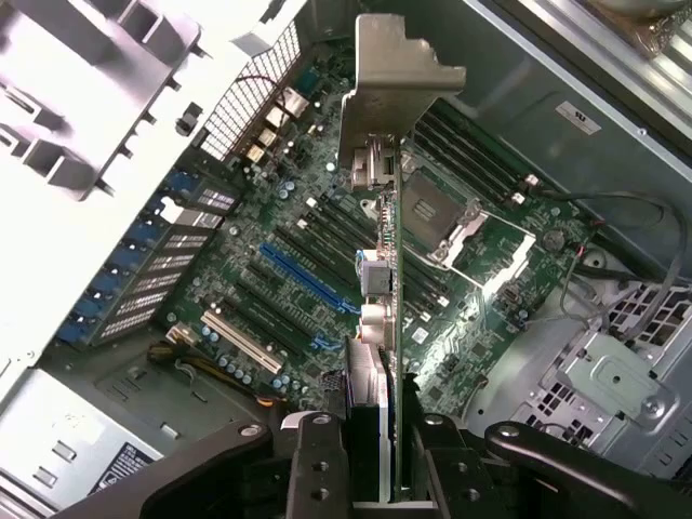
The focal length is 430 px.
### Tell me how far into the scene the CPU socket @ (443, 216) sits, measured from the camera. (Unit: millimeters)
Approximately 393 millimeters.

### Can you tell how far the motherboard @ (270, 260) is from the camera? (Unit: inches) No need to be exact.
Approximately 16 inches.

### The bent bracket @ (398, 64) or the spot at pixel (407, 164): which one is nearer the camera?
The bent bracket @ (398, 64).

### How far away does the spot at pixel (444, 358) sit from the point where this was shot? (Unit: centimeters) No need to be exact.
Approximately 40 centimeters.

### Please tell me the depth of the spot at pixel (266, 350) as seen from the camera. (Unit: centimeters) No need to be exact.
Approximately 40 centimeters.

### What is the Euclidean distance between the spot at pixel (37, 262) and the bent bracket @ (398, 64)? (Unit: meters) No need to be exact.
Approximately 0.45 meters.

